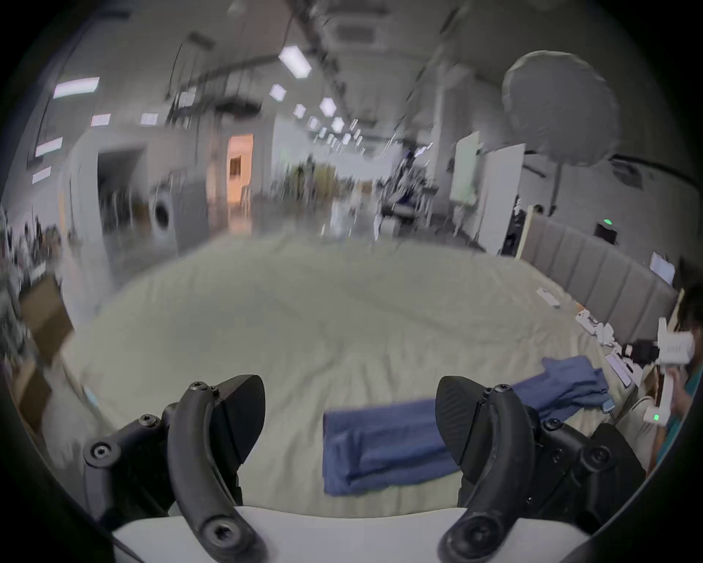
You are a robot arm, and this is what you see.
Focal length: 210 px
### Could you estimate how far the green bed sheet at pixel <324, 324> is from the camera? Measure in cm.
45.8 cm

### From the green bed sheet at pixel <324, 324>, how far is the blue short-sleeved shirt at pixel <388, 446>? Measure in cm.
28.9 cm

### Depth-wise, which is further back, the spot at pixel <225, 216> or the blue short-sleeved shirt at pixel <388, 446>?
The spot at pixel <225, 216>

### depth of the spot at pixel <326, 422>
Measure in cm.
25.8 cm

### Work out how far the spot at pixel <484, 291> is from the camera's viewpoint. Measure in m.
0.675 m

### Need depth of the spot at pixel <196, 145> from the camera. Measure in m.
4.739 m

